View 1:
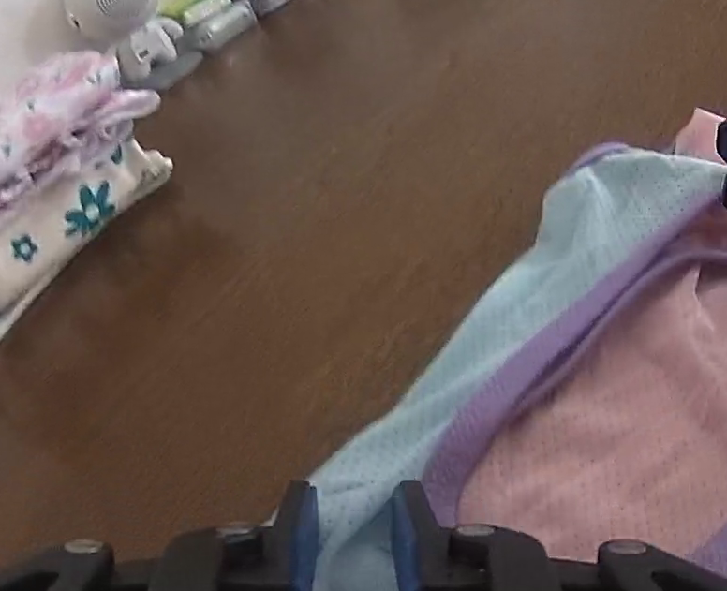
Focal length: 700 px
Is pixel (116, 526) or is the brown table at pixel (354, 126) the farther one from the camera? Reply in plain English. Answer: From the camera's viewpoint, the farther of pixel (116, 526) and the brown table at pixel (354, 126) is the brown table at pixel (354, 126).
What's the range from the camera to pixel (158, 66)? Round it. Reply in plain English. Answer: The estimated depth of pixel (158, 66) from the camera is 0.57 metres.
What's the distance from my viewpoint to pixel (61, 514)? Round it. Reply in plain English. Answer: The estimated depth of pixel (61, 514) from the camera is 0.23 metres.
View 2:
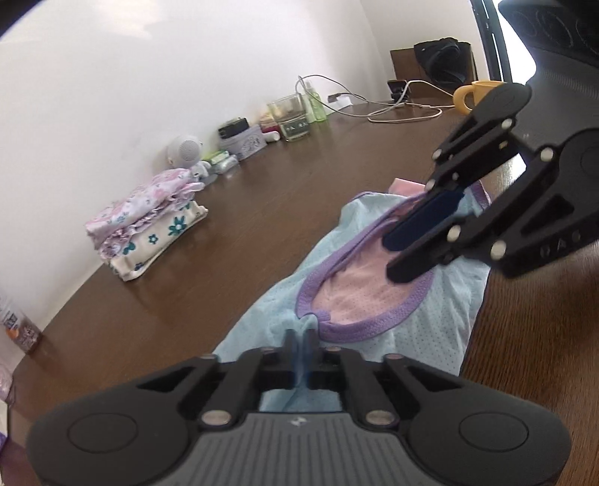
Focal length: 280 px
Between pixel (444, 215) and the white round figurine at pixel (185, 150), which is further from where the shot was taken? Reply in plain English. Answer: In this photo, of the white round figurine at pixel (185, 150) and pixel (444, 215), the more distant one is the white round figurine at pixel (185, 150).
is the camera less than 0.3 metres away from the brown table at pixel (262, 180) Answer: No.
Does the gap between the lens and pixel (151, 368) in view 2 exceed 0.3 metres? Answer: No.
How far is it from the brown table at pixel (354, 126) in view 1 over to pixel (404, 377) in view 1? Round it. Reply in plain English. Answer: Going straight from the brown table at pixel (354, 126) in view 1 to pixel (404, 377) in view 1 covers 0.18 metres.
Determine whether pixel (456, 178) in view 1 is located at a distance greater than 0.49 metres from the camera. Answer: No.
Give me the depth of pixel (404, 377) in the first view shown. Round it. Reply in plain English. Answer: From where the picture was taken, pixel (404, 377) in the first view shown is about 0.22 metres away.
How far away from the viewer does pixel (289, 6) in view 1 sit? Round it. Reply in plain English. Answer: The camera is separated from pixel (289, 6) in view 1 by 0.60 metres.
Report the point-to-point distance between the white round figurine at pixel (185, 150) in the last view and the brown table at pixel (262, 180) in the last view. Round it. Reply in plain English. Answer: In the real scene, the white round figurine at pixel (185, 150) in the last view and the brown table at pixel (262, 180) in the last view are separated by 0.22 metres, point to point.
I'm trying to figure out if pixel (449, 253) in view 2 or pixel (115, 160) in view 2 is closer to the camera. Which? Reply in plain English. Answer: Pixel (449, 253) in view 2 and pixel (115, 160) in view 2 differ in depth, and the closer of them is pixel (449, 253) in view 2.
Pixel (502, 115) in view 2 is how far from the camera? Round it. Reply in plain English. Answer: The range from the camera to pixel (502, 115) in view 2 is 0.11 metres.
